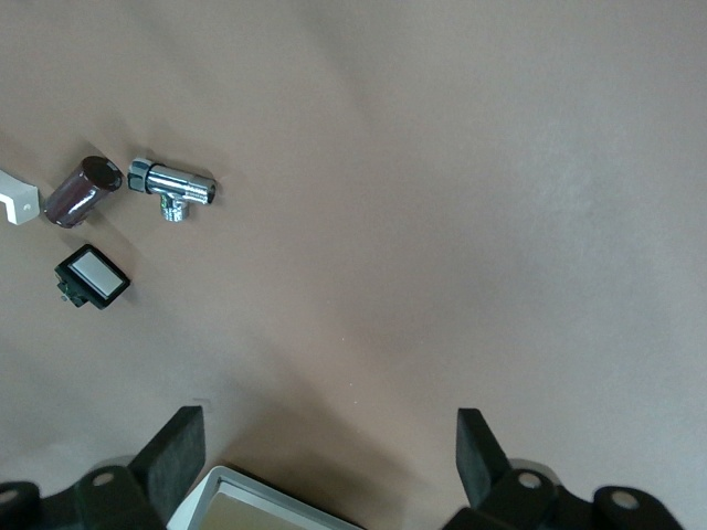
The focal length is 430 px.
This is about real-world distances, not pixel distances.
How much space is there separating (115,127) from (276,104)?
0.409 ft

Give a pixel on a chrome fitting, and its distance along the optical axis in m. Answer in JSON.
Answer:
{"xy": [172, 186], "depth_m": 0.304}

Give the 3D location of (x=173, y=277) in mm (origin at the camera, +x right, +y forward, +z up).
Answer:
(-162, 377, -7)

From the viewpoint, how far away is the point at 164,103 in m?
0.290

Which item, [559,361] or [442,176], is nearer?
[442,176]

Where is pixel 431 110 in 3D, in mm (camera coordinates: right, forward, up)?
(46, 266, 99)

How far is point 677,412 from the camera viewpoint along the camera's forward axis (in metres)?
0.372

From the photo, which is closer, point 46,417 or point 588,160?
point 588,160

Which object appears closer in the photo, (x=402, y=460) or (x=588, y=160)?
(x=588, y=160)

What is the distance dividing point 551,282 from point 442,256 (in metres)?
0.084

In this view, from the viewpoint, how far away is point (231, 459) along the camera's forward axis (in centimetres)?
53.0

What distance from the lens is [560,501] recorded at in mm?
101

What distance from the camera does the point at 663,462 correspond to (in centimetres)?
41.0

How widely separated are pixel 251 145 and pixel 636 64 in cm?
23.8

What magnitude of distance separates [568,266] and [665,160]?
8.9 cm

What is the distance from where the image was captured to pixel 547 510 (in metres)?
0.094

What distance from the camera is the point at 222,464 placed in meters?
0.538

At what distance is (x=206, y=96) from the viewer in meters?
0.283
